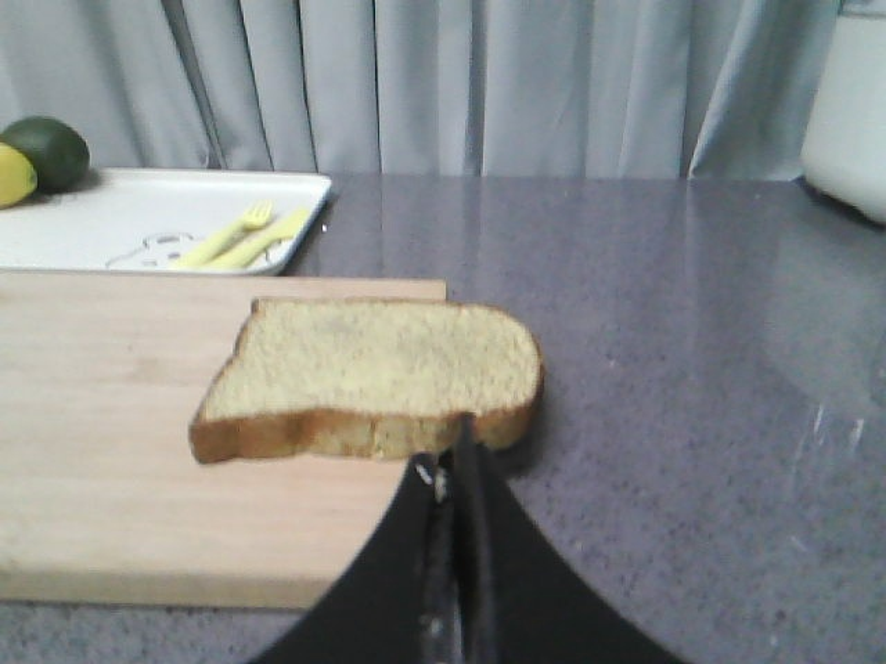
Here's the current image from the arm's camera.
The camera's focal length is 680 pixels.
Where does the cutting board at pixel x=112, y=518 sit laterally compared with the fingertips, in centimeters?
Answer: left 11.5 centimeters
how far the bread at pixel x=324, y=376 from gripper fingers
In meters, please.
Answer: about 0.179 meters
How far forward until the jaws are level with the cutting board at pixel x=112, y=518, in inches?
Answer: about 3.8 inches
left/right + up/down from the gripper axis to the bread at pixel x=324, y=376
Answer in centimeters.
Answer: left 5.3 centimeters, then down 5.4 centimeters
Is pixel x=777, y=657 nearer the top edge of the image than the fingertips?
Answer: no
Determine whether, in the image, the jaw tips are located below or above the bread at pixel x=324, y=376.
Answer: below
